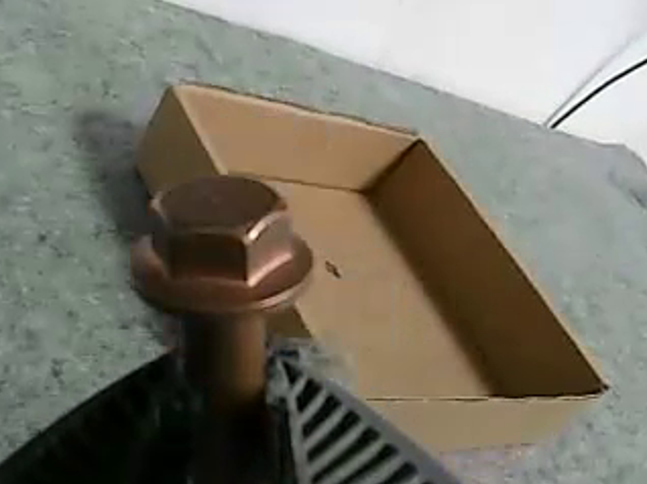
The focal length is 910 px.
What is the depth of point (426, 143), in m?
0.437
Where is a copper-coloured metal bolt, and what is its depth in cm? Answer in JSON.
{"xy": [220, 259], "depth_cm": 10.3}
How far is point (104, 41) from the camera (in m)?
0.436
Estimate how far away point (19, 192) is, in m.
0.323
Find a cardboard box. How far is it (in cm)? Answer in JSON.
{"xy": [442, 330], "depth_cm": 40.0}
